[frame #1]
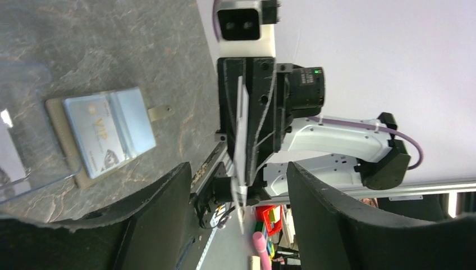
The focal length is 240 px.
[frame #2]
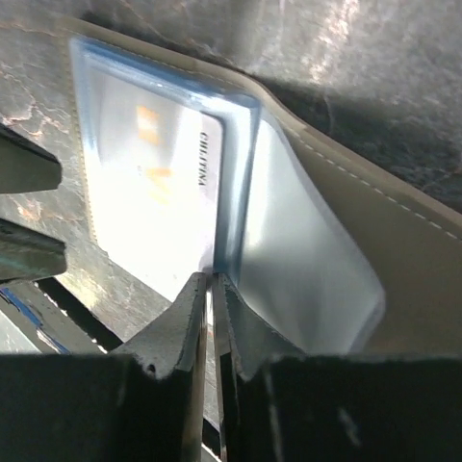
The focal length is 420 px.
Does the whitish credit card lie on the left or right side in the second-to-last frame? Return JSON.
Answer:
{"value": "left"}
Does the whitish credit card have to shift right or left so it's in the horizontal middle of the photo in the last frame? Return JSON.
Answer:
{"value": "right"}
